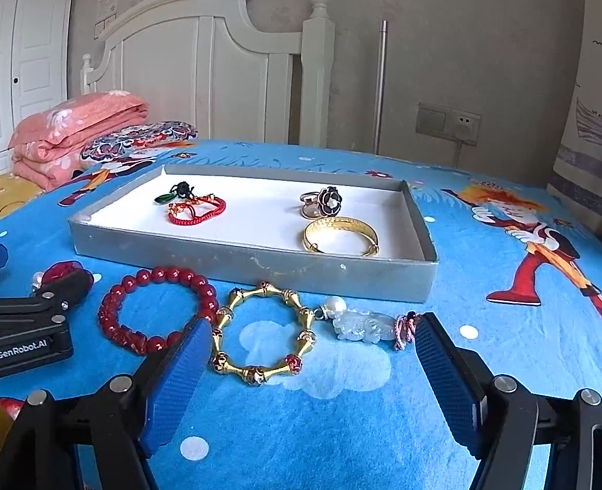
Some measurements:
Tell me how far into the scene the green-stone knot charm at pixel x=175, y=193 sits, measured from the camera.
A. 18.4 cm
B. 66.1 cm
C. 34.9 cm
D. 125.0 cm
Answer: C. 34.9 cm
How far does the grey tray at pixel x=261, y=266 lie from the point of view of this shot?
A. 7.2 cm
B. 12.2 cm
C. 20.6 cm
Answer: C. 20.6 cm
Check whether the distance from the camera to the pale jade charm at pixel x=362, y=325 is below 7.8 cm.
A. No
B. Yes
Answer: A. No
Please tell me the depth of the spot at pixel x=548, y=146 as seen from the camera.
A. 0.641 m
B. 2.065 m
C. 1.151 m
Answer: A. 0.641 m
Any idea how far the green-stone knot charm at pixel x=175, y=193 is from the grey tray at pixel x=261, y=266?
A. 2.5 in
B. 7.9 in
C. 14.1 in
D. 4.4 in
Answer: B. 7.9 in
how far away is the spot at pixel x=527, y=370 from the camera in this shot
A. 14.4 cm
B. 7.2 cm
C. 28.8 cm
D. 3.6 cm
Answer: A. 14.4 cm
